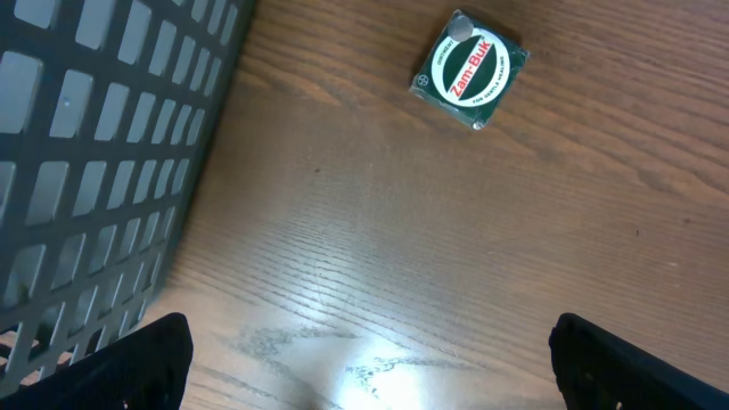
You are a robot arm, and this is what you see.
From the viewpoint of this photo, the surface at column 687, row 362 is 11.9 inches away.
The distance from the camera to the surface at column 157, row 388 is 3.4 inches.
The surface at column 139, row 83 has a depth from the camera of 6.8 inches.
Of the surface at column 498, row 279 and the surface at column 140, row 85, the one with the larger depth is the surface at column 498, row 279.
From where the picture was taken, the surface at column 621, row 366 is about 2.7 inches away.
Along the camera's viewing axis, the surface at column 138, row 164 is 7.8 inches out.
